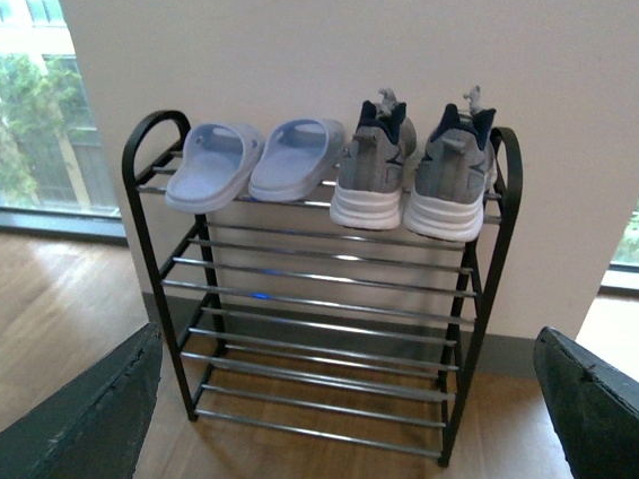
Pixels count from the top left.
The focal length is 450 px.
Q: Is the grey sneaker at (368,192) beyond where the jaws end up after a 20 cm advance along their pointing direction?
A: yep
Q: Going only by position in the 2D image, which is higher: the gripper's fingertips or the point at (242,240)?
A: the point at (242,240)
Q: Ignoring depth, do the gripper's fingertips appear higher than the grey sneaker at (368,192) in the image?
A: nope
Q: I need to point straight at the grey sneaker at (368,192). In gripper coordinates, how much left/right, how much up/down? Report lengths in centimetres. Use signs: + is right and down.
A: [4.9, 12.2]
